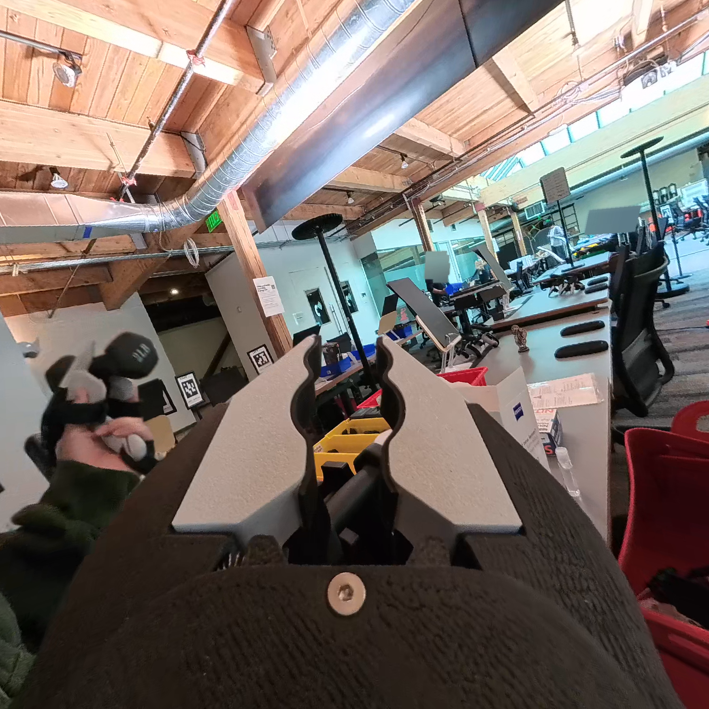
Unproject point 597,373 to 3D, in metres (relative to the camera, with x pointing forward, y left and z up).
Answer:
(1.031, -0.760, -0.066)

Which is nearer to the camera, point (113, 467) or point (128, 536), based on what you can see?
point (128, 536)

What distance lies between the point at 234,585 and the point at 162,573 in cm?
1.5

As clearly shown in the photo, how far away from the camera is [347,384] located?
2.892m

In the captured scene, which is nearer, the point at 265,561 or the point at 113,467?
the point at 265,561

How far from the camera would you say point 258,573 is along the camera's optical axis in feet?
0.167

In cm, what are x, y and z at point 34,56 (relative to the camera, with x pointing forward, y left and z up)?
(219.0, 209.3, 193.1)

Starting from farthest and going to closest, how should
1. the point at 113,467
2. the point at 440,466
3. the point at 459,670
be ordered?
the point at 113,467
the point at 440,466
the point at 459,670

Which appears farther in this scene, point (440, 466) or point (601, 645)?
point (440, 466)

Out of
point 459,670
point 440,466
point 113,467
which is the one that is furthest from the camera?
point 113,467

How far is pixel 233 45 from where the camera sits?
241.5 centimetres

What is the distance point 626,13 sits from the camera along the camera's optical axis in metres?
4.225

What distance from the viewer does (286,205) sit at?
336.1cm

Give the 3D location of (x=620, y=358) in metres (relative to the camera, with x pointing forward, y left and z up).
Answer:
(1.360, -1.096, -0.023)

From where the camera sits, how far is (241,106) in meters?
3.001

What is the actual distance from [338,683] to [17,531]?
43.8cm

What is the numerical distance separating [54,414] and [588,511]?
2.538 ft

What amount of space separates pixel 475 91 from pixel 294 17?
326.7cm

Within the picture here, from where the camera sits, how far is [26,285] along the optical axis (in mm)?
4961

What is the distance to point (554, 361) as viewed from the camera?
4.586 ft

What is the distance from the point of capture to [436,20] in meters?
2.171

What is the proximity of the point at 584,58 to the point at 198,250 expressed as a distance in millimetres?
6177

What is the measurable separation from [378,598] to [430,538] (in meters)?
0.020
